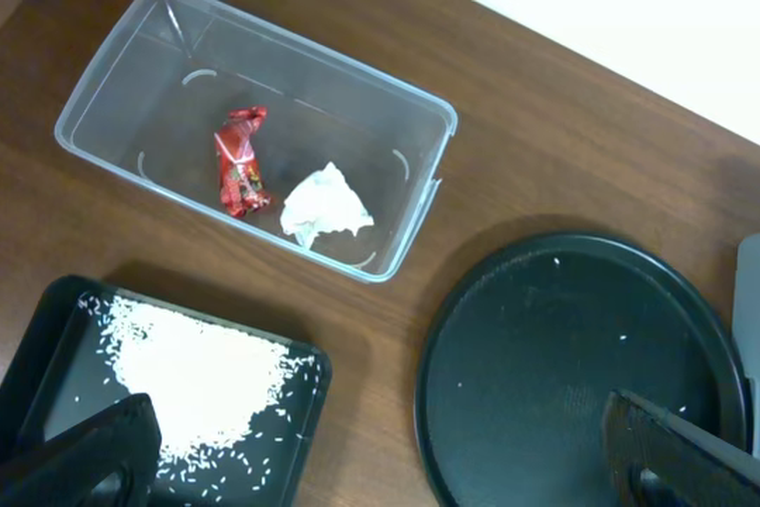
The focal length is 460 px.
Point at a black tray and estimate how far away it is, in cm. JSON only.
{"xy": [572, 321], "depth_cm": 49.7}
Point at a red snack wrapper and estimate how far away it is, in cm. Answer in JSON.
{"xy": [244, 196], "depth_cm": 46.1}
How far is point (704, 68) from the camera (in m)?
0.518
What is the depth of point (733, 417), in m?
0.486
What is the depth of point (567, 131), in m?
0.550
